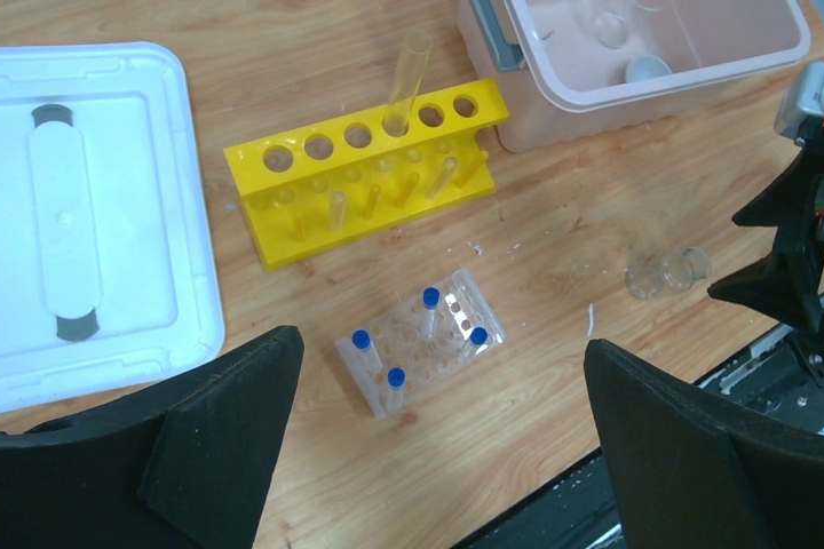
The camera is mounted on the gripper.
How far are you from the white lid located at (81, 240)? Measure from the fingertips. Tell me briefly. approx 393 mm
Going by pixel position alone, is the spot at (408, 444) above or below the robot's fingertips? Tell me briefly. The spot at (408, 444) appears below the robot's fingertips in the camera image.
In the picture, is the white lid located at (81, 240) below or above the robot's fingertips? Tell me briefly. In the picture, the white lid located at (81, 240) is above the robot's fingertips.
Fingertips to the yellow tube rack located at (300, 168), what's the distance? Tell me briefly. It's 263 mm.
